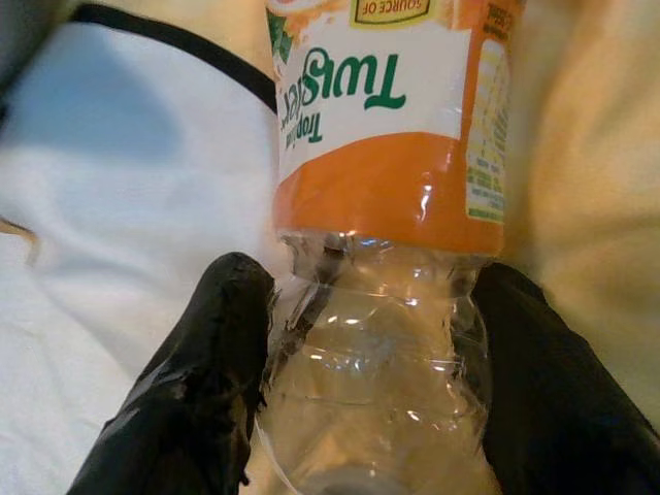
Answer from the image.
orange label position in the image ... column 383, row 155
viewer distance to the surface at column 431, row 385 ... 0.074 m
